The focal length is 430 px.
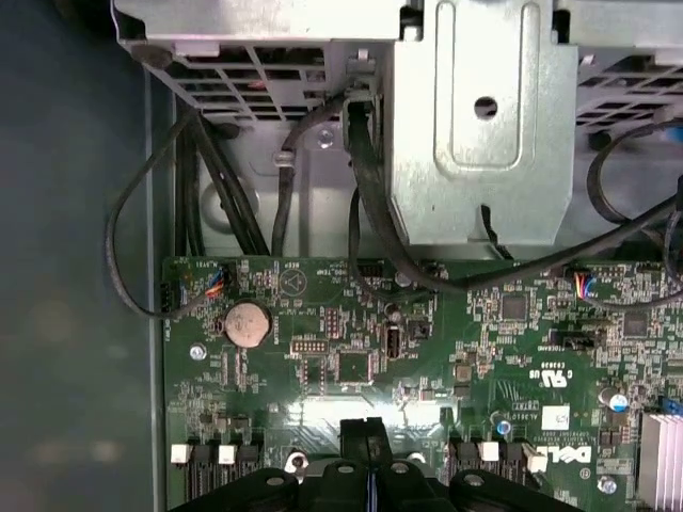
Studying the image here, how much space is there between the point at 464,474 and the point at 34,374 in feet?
0.394

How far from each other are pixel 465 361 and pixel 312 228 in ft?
0.315

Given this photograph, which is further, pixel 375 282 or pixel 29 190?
pixel 375 282

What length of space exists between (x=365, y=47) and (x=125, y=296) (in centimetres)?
11.9

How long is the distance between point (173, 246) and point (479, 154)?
0.153 meters

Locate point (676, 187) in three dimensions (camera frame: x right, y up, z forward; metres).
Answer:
(0.166, 0.036, 0.206)

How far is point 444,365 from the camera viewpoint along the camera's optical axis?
197 mm

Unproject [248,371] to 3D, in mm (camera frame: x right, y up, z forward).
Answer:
(-43, -52, 197)

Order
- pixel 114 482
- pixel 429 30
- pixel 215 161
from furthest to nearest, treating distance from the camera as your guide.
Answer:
pixel 215 161, pixel 114 482, pixel 429 30

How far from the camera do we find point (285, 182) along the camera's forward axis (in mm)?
205

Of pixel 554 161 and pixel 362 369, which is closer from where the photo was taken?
pixel 554 161

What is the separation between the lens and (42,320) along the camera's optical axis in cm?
12.0

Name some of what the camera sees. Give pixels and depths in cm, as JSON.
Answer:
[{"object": "motherboard", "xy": [480, 353], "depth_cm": 19.7}, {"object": "metal bracket", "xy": [480, 140], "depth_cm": 11.0}]

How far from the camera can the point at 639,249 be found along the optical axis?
8.08 inches

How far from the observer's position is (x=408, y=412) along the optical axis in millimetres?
199

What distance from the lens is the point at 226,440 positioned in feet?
0.651

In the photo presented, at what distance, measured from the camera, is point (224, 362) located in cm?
19.7

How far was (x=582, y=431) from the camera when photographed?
20.0 centimetres
